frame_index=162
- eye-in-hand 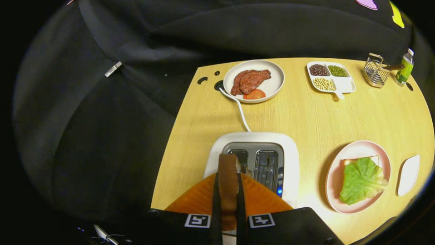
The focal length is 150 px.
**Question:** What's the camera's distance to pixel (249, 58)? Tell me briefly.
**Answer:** I'd say 57.3 cm.

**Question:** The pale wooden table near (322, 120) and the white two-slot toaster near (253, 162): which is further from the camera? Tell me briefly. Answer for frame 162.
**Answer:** It would be the pale wooden table.

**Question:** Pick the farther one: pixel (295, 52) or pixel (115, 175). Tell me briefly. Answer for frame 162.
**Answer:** Pixel (115, 175) is more distant.

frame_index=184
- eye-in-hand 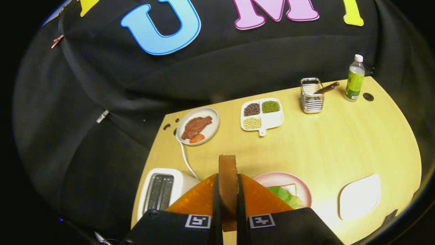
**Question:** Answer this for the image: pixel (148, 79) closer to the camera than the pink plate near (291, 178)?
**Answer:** no

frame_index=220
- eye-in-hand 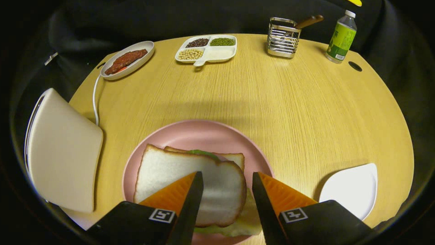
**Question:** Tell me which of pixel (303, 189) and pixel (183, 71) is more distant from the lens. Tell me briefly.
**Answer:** Pixel (183, 71) is more distant.

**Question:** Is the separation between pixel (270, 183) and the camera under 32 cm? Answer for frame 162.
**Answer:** yes

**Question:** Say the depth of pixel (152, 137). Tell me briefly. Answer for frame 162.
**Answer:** I'd estimate 78.7 cm.

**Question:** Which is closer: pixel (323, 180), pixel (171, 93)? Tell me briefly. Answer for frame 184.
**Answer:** That would be pixel (323, 180).

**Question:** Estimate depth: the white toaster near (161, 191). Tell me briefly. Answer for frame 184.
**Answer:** About 29.8 cm.

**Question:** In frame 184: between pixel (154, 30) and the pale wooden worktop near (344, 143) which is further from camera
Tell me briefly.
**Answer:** Looks like pixel (154, 30).

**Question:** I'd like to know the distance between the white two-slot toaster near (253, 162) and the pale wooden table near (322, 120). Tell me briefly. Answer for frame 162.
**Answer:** It comes to 27.6 cm.

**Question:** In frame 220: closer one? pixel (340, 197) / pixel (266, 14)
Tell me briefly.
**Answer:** That's pixel (340, 197).

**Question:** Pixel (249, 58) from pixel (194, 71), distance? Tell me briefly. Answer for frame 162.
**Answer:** roughly 29.2 cm

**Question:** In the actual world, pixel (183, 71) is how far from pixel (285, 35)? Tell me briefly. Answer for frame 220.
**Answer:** 26.7 cm or so.

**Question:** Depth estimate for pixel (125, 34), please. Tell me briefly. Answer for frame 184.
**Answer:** 43.3 cm.

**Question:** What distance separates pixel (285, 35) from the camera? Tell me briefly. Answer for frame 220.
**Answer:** That's 27.0 cm.

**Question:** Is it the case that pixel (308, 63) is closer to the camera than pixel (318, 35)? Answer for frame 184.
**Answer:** no

